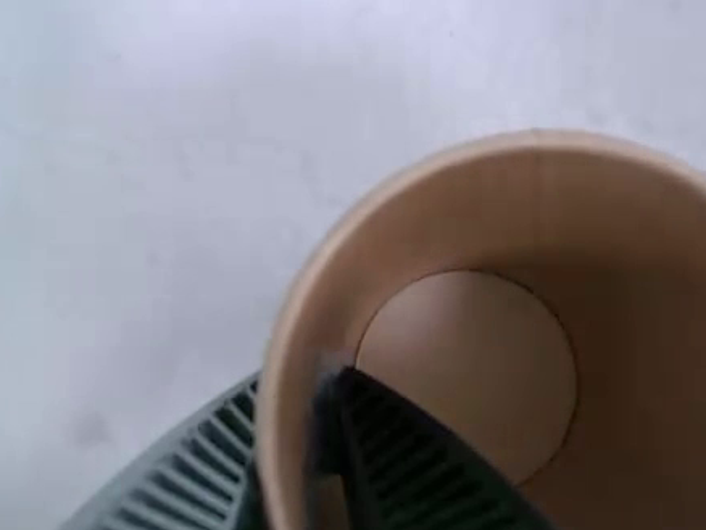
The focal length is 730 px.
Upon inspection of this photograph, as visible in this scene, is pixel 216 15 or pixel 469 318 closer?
pixel 469 318

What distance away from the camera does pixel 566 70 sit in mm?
165

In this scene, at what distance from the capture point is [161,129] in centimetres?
17.5

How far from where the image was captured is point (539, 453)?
0.150 metres

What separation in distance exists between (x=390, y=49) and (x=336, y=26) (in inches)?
0.56

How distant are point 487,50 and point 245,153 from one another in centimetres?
6.2

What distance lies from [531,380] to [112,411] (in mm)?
98

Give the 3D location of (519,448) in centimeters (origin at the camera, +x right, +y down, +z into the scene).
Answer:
(3.4, 3.8, 15.1)

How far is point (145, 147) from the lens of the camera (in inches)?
6.91

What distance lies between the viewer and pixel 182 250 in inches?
6.84

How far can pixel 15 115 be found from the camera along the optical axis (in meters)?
0.179

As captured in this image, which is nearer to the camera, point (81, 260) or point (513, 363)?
point (513, 363)

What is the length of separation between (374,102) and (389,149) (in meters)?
0.012

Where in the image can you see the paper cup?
(676,340)

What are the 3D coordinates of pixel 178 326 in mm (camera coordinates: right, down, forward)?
(-42, 15, 173)

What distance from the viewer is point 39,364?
0.579 feet

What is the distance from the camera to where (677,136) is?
162 millimetres
